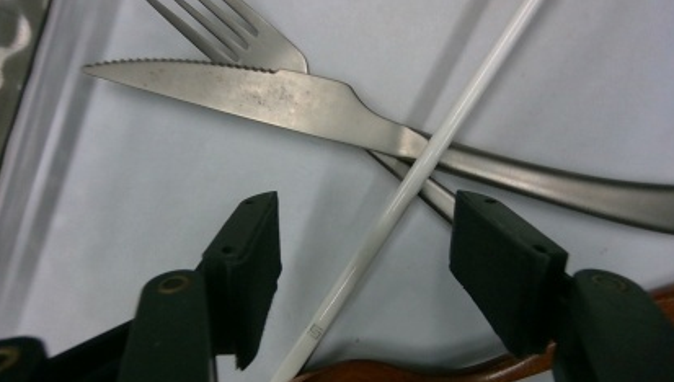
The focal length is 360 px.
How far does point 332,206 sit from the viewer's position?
0.136 metres

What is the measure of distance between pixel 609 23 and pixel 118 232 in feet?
0.656

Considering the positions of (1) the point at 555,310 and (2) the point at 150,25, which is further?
(2) the point at 150,25

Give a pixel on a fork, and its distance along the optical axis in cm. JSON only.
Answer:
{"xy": [237, 28], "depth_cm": 13.1}

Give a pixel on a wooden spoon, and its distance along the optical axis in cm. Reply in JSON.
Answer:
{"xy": [400, 373], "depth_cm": 13.5}

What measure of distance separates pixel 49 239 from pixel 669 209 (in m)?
0.236

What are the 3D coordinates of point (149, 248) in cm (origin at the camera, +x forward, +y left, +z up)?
(14.1, 7.5, -2.3)

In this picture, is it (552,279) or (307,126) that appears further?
(307,126)

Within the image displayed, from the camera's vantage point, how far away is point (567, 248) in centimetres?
13.1

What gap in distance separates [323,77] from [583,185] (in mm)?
100

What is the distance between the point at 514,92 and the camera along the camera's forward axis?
128 mm

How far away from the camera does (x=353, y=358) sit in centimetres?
13.9

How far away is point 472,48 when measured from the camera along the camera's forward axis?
0.128 metres

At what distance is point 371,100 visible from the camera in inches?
5.18

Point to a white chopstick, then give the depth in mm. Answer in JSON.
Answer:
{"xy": [400, 199], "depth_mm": 133}

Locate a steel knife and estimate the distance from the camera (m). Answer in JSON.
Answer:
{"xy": [319, 98], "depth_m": 0.125}

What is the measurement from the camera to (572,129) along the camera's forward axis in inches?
5.04

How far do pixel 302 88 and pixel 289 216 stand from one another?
0.048 metres

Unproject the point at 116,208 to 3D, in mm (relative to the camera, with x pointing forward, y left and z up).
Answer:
(141, 88, -7)

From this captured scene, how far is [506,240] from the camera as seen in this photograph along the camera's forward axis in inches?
3.03
